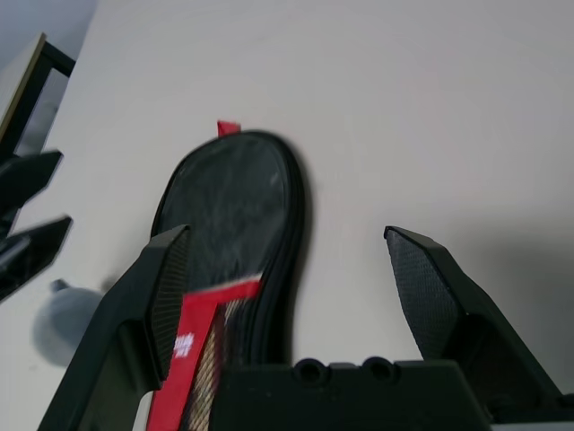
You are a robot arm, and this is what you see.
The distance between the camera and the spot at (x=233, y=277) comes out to 29 centimetres.
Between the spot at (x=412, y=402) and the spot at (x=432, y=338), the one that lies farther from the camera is the spot at (x=432, y=338).
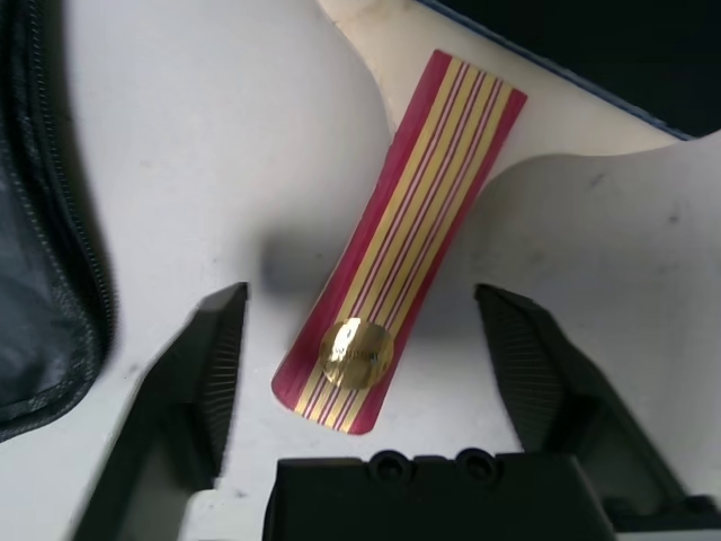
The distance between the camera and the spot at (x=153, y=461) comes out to 7 centimetres.
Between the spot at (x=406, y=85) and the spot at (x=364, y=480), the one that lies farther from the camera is the spot at (x=406, y=85).
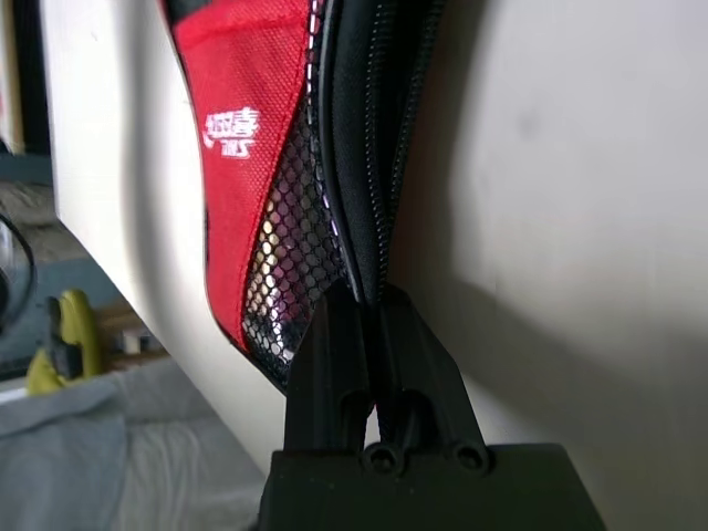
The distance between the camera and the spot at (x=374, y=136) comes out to 11 centimetres.
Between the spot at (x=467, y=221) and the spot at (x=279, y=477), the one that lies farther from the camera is the spot at (x=467, y=221).
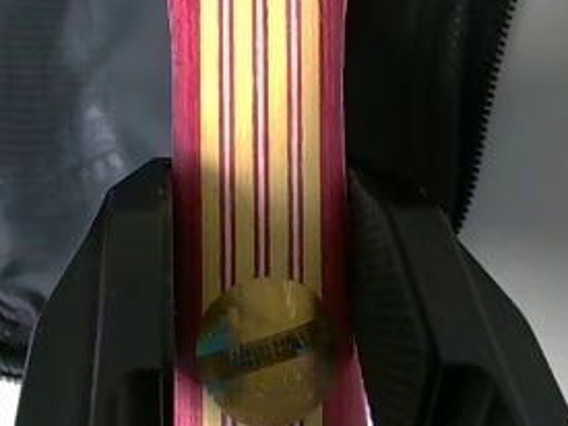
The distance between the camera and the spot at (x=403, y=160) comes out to 15 centimetres.
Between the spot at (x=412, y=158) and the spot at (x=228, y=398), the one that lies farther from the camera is the spot at (x=412, y=158).
